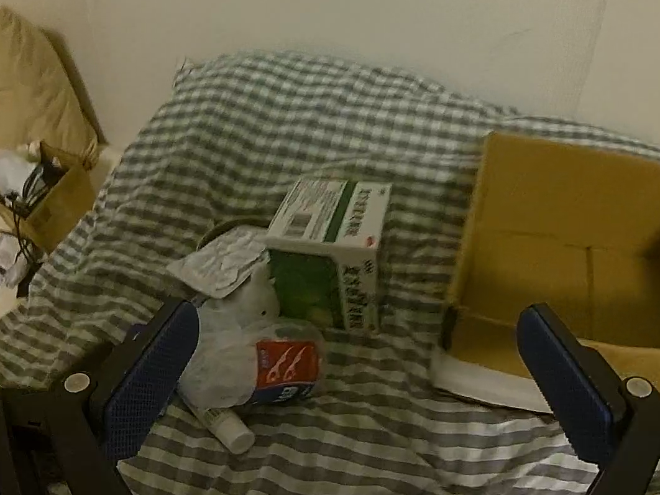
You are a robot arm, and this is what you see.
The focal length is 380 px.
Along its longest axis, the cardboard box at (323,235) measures 11.0 cm.
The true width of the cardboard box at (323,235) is 7.2 cm.
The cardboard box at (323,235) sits 24.2 cm from the camera.
